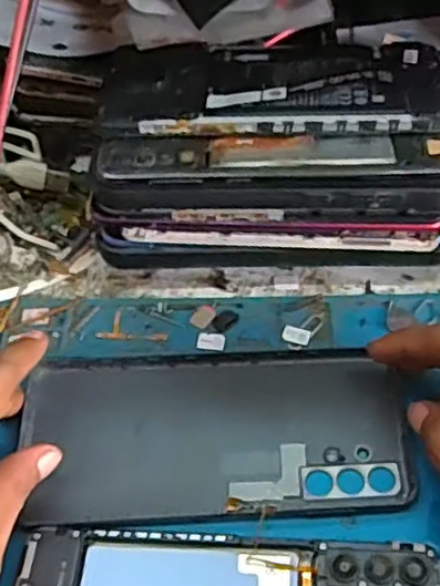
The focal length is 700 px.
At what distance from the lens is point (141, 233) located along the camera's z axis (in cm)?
32.9

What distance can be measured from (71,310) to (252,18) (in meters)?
0.18

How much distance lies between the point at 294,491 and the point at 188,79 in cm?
19.1

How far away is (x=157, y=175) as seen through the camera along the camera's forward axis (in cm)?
30.1

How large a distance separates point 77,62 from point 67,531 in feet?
0.76

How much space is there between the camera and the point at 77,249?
0.37 metres

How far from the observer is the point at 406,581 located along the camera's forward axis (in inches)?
9.82

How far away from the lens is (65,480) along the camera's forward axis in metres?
0.28

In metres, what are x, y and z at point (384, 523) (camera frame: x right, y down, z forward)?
(0.066, 0.093, 0.272)

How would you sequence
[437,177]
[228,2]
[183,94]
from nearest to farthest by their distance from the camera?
1. [437,177]
2. [183,94]
3. [228,2]

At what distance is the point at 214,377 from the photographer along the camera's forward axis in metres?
0.32

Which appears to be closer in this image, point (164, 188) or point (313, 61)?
point (164, 188)

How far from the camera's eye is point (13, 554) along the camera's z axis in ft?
0.87

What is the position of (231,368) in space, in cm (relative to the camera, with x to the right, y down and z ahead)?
(0.5, 3.5, 31.8)

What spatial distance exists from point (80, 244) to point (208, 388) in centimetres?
11.2

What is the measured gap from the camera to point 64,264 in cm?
36.5

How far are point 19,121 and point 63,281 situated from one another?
0.322ft

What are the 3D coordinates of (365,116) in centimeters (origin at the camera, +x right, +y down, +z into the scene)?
(6.3, -7.6, 30.6)

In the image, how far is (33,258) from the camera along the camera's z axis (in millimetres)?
370

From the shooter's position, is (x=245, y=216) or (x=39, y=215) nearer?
(x=245, y=216)

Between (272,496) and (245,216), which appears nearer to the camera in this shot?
(272,496)

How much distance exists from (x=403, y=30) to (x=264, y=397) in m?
0.21

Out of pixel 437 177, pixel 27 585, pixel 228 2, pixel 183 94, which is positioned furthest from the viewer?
pixel 228 2
